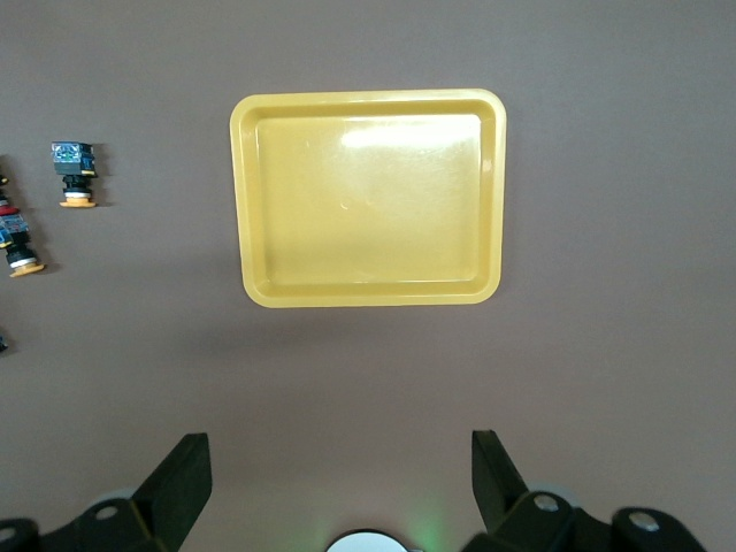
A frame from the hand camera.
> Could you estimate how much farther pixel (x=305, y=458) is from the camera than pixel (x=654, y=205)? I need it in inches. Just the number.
3.6
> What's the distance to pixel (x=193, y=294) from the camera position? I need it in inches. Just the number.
24.0
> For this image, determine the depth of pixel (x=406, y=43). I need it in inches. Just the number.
21.0
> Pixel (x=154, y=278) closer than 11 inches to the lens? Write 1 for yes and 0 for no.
0
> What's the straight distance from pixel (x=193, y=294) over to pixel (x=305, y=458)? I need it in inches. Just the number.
11.3
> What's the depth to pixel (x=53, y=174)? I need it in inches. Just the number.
22.8
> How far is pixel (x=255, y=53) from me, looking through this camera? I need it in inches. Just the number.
21.2
